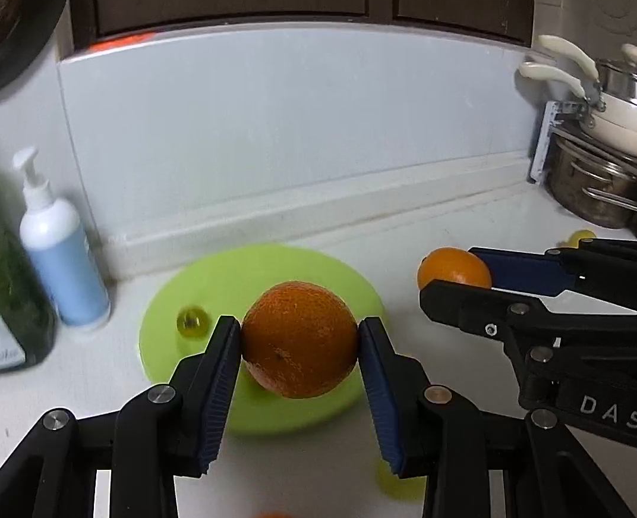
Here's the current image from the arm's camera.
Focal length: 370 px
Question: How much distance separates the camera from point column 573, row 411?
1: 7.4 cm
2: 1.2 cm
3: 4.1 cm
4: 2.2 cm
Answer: 1: 7.4 cm

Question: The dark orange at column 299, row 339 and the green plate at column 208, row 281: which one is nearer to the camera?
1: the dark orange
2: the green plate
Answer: 1: the dark orange

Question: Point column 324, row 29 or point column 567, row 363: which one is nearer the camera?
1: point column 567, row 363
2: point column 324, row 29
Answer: 1: point column 567, row 363

